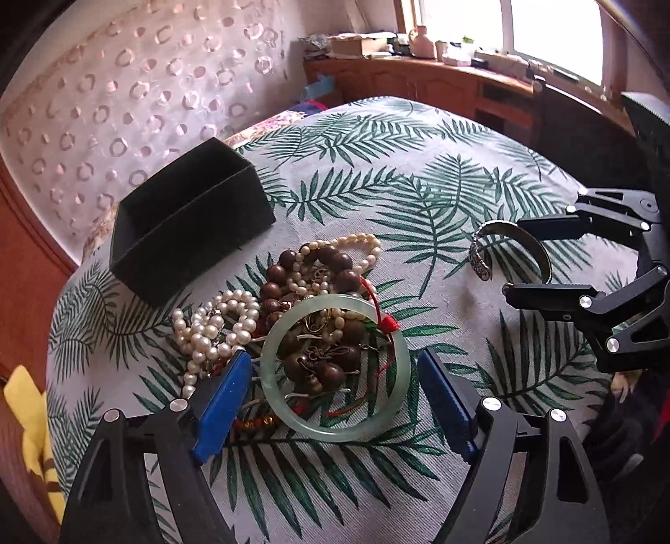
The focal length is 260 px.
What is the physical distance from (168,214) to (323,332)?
228 millimetres

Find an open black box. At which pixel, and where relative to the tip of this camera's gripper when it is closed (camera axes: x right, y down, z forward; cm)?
(188, 218), offset (-9.7, -7.9, 1.8)

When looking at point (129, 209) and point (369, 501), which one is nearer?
point (369, 501)

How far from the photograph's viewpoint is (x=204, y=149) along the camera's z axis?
8.59 inches

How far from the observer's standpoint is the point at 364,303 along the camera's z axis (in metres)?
0.125

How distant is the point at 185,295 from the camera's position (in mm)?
176

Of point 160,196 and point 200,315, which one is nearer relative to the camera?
point 200,315

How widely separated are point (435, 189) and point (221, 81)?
2.044 metres

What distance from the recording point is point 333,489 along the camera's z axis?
94mm

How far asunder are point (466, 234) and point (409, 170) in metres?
0.092

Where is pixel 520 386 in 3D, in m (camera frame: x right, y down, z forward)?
(0.100, 0.055, 0.104)

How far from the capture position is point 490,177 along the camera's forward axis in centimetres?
20.0

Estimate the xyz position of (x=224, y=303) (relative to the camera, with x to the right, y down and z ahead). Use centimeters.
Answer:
(-7.2, 1.2, 15.8)

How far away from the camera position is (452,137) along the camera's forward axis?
25.2 cm

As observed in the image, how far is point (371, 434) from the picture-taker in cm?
10.7

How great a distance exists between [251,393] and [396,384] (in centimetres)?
7.8

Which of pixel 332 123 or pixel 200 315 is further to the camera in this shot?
pixel 332 123

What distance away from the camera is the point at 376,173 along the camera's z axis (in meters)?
0.220

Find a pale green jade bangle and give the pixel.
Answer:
(335, 368)
